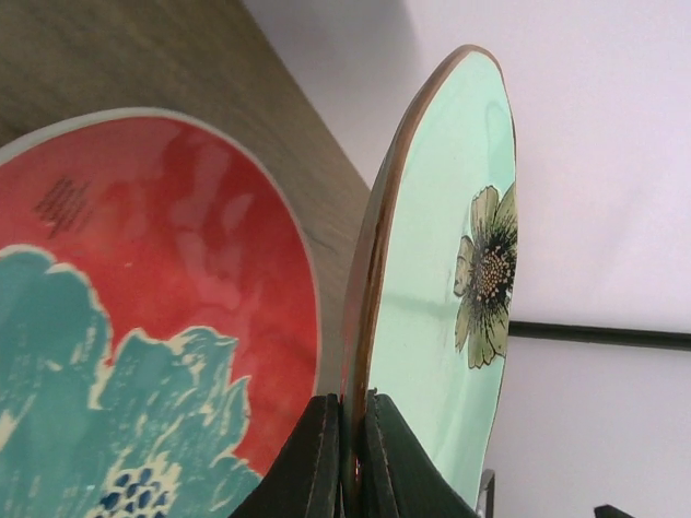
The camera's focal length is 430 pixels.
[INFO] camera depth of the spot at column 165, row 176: 6.5 inches.
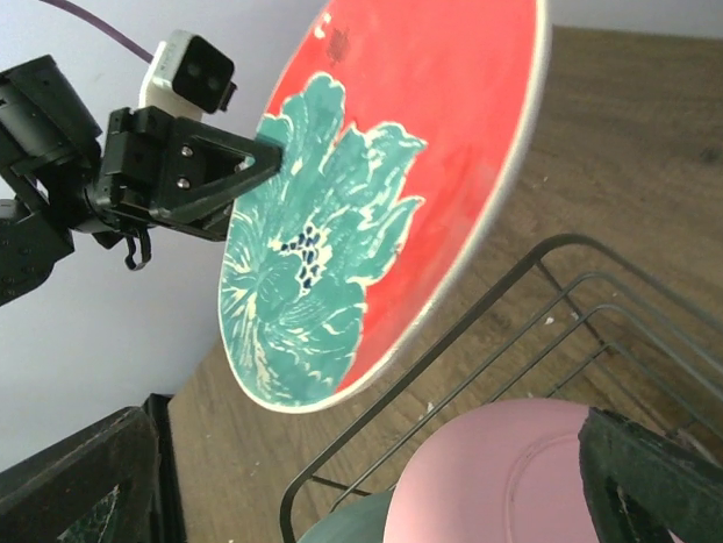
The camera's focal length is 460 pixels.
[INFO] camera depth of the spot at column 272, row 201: 10.6 inches.
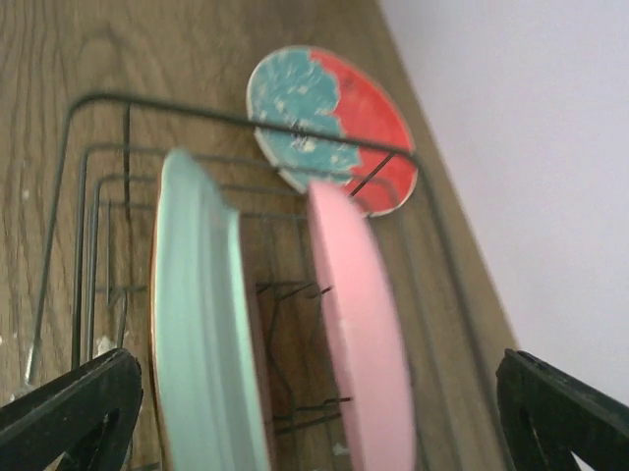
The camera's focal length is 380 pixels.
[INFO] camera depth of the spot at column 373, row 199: 16.4 inches.
